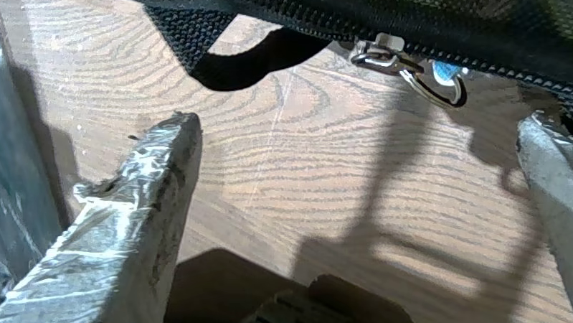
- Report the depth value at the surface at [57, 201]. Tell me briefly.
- The surface at [57, 201] lies at roughly 54.5 centimetres from the camera.
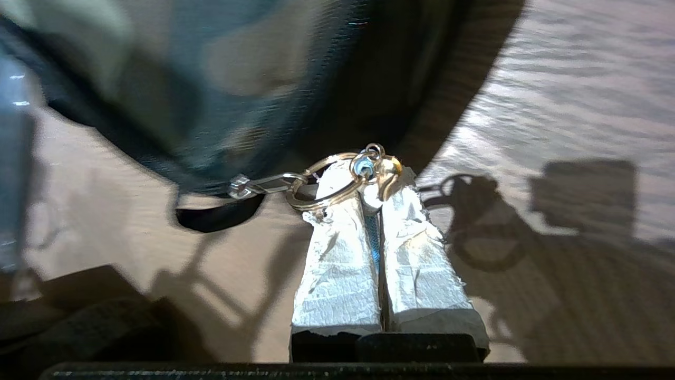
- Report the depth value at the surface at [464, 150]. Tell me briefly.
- The surface at [464, 150] lies at roughly 26.6 centimetres from the camera.
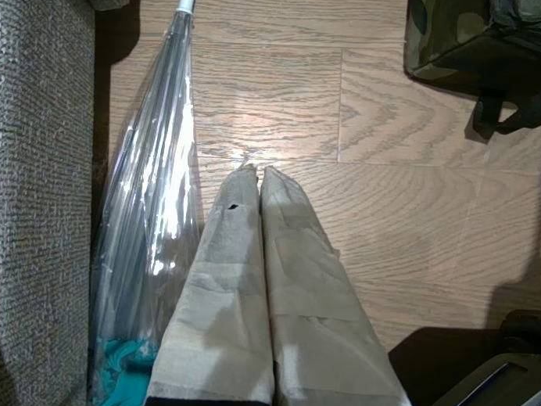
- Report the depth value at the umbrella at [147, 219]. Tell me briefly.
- The umbrella at [147, 219] lies at roughly 51.1 centimetres from the camera.
